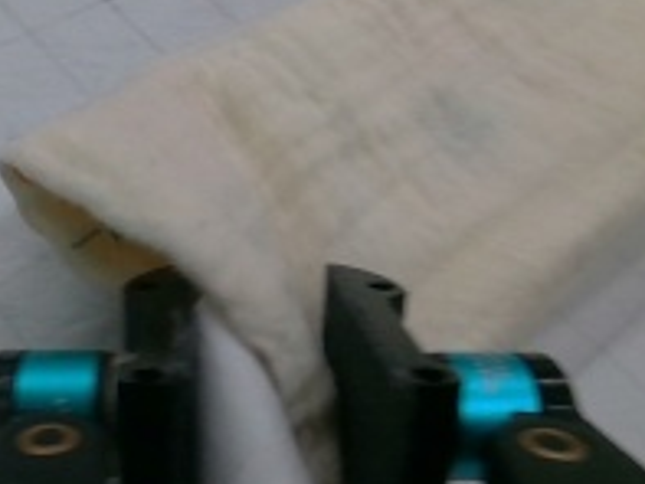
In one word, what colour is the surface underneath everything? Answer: White
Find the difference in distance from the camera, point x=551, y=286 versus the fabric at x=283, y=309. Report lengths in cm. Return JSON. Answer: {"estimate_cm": 3.7}
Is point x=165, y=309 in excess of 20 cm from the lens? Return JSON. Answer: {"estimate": false}
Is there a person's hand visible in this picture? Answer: No, there isn't.
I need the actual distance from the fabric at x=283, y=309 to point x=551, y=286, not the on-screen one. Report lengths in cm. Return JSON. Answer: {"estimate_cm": 5.8}
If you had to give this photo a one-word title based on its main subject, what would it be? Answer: Cloth
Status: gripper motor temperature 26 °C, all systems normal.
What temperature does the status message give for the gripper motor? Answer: The gripper motor temperature is 26 °C.
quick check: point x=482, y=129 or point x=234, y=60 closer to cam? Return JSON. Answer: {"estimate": "point x=234, y=60"}
